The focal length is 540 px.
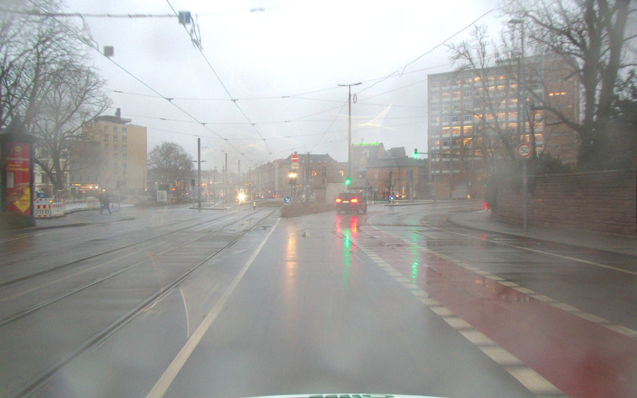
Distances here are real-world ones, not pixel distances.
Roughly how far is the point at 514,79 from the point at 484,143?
19.6 ft

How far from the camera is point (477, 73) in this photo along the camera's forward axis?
895 inches

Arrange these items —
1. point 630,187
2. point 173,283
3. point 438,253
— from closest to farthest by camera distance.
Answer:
1. point 173,283
2. point 438,253
3. point 630,187

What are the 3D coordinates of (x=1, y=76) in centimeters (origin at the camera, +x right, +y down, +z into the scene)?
(-1399, -493, 2327)

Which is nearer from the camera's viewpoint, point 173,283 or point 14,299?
point 14,299

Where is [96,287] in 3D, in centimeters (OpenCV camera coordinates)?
(-391, 150, 922)

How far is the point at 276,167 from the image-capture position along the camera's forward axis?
122 ft

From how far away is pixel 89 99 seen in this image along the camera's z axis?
2482cm

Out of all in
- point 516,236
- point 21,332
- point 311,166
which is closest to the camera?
point 21,332

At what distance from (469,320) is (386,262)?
18.9 ft

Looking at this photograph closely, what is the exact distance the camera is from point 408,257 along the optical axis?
44.2ft

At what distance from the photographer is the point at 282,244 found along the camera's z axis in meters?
36.9

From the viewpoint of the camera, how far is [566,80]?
26.0 m

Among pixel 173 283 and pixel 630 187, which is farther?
pixel 630 187

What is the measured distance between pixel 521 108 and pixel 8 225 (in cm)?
2281

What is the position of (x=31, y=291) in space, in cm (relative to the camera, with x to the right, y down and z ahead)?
(-460, 143, 841)

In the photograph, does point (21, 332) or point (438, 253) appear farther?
point (438, 253)

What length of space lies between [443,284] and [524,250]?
13.9 metres

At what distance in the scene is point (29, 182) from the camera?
26.6 meters

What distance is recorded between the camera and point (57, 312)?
6.79 m

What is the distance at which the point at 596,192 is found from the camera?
21288 millimetres

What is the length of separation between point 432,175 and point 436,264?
12003 mm

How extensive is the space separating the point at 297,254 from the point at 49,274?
26636mm
